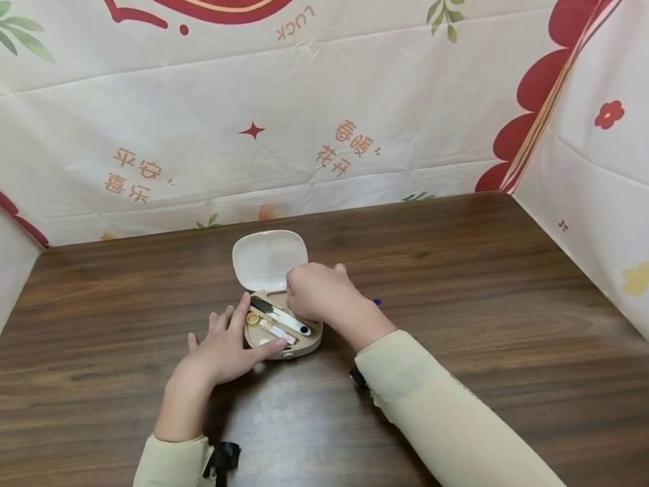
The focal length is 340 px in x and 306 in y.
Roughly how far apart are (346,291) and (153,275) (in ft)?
1.31

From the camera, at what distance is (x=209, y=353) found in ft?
1.33

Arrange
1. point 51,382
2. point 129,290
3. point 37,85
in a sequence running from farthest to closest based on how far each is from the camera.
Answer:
1. point 129,290
2. point 51,382
3. point 37,85

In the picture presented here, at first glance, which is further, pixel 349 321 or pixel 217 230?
pixel 217 230

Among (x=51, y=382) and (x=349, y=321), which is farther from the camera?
(x=51, y=382)

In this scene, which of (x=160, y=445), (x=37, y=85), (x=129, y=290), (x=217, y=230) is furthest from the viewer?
(x=217, y=230)

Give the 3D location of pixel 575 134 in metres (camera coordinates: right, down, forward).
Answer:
(0.366, -0.180, 0.573)

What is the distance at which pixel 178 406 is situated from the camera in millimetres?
352

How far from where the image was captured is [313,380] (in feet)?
1.61

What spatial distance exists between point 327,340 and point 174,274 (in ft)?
1.04

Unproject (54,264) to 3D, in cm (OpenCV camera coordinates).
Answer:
(-55.3, 4.7, 62.5)

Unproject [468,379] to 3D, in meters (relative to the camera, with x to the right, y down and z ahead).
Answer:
(0.192, 0.205, 0.499)

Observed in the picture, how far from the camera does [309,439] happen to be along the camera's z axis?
1.435 feet

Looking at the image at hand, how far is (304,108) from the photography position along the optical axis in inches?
21.79

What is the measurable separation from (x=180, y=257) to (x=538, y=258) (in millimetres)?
647

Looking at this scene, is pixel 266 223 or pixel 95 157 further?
pixel 266 223

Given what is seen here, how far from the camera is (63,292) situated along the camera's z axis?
1.876 ft

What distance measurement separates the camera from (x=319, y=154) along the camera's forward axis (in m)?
0.63

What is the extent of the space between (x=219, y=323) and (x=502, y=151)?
627 millimetres

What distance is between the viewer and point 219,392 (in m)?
0.48

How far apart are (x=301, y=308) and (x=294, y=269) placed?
61 mm

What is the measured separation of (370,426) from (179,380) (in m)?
0.25

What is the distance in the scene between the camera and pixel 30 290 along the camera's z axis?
22.64 inches
